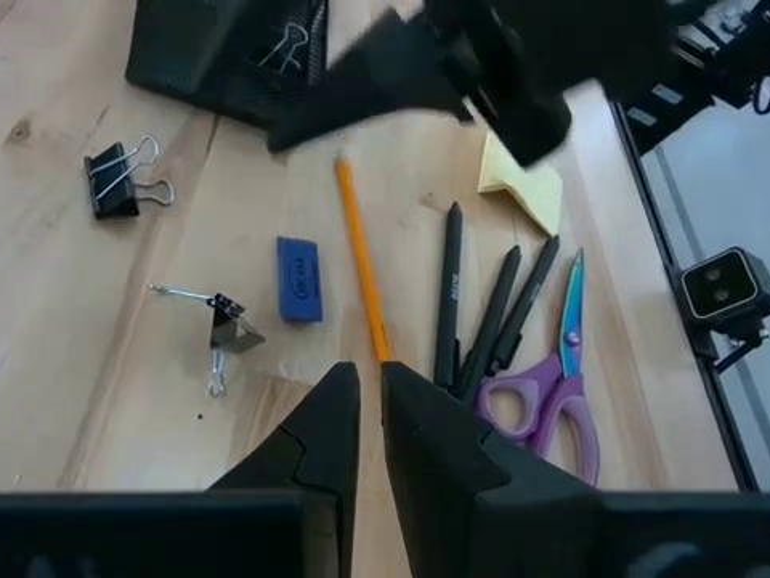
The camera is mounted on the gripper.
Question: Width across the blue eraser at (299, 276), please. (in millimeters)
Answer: roughly 22 mm

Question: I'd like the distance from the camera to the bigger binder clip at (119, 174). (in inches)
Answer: roughly 9.5 in

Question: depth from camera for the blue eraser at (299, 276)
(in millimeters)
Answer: roughly 260 mm

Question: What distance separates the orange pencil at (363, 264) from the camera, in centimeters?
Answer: roughly 28.6 cm

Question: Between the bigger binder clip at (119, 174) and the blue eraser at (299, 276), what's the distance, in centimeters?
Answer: roughly 9.7 cm

